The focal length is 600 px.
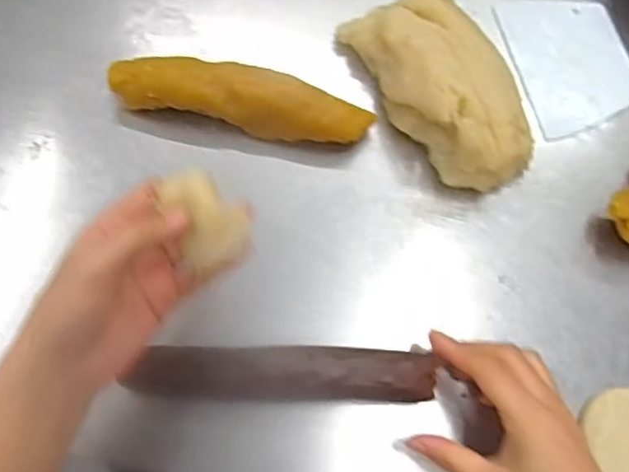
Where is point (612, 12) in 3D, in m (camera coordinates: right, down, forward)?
(0.240, -0.182, 0.526)

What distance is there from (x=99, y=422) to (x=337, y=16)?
1.200 feet

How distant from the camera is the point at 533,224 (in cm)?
45.6

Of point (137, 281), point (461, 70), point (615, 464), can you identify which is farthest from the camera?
point (461, 70)

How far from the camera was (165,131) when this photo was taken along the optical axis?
451 mm

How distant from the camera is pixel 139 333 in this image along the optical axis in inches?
12.62

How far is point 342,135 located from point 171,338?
191mm

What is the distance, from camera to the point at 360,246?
448mm

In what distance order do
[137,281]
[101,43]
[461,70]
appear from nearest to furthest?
[137,281] < [461,70] < [101,43]

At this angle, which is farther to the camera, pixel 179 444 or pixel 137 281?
pixel 179 444

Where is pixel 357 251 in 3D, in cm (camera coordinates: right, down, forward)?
(2.9, 1.2, 44.7)

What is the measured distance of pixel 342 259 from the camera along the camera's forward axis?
44.4cm

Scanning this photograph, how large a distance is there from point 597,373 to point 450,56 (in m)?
0.24

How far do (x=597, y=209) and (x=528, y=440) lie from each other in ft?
0.64

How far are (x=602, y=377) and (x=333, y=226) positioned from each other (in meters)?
0.21

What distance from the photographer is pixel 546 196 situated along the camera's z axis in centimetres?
46.4

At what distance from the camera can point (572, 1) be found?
20.76 inches

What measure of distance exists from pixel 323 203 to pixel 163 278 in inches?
6.03

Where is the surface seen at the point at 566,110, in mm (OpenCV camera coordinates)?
(188, -95, 484)

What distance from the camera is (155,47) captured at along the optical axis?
489 millimetres

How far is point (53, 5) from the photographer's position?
487 millimetres

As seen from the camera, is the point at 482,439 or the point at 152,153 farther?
the point at 152,153

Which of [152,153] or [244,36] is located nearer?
[152,153]
